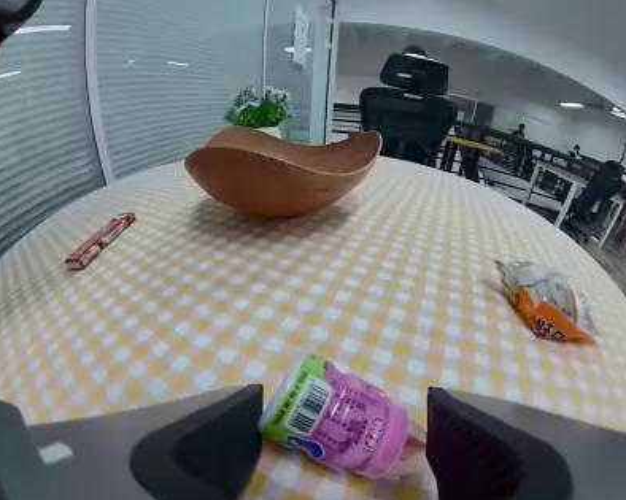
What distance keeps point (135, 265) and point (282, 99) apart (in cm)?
59.0

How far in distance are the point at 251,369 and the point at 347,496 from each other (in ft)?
0.267

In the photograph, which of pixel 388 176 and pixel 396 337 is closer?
pixel 396 337

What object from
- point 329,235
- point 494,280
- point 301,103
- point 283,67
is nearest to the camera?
point 494,280

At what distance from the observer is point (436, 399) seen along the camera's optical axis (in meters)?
0.066

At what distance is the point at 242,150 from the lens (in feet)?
0.582

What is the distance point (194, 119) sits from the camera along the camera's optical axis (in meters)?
0.928

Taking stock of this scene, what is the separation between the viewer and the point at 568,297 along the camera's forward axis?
12.2 cm

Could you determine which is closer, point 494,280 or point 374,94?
point 494,280

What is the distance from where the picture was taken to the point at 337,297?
0.578ft

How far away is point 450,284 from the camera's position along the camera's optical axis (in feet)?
0.608

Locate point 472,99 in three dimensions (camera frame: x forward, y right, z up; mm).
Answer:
(3340, 2702, 2758)

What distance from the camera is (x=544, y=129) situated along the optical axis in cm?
286.1

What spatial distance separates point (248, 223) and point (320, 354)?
0.198 meters

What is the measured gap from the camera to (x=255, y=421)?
0.304 feet

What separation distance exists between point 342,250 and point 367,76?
4988 millimetres

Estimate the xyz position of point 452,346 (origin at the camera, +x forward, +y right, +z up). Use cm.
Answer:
(13.1, 8.9, -6.3)

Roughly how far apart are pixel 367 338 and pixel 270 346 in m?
0.061

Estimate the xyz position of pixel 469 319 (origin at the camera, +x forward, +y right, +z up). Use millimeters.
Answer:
(150, 115, -51)

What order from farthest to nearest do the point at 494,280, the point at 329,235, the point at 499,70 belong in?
the point at 499,70 > the point at 329,235 > the point at 494,280

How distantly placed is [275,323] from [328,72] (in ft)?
11.689

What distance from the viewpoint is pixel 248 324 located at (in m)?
0.155

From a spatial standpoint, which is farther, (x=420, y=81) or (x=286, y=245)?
(x=420, y=81)
